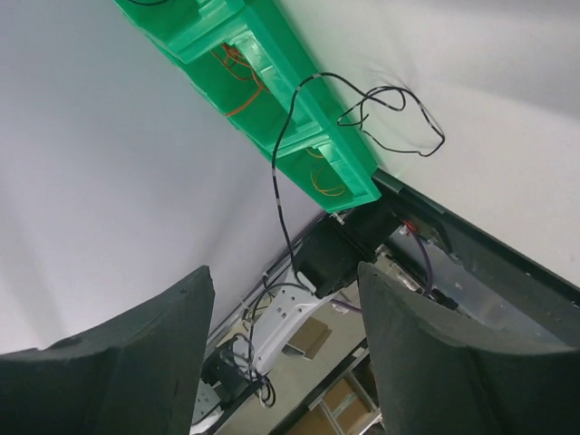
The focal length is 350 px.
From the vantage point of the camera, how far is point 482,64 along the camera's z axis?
14.6 centimetres

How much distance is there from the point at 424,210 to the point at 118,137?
0.482 meters

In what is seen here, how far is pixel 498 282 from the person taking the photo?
378mm

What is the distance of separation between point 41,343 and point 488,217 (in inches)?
32.18

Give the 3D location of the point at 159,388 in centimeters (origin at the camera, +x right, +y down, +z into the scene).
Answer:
(-2.8, 3.5, 7.4)

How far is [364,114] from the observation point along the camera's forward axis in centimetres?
30.4

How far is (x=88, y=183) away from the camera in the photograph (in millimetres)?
585

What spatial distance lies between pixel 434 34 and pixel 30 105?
55.6 centimetres

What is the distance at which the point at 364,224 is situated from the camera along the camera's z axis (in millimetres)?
462

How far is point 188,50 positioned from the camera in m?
0.258

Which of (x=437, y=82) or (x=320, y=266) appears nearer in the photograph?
(x=437, y=82)

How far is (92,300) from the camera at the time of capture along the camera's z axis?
2.301 ft

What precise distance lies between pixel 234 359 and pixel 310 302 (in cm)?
16.4

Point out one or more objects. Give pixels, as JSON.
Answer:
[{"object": "black cable", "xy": [391, 116]}]

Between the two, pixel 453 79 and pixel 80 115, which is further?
pixel 80 115

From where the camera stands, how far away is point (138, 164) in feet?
1.993

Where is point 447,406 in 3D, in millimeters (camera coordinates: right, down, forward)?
(28, 33, 63)

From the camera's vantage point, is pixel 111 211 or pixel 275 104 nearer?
pixel 275 104
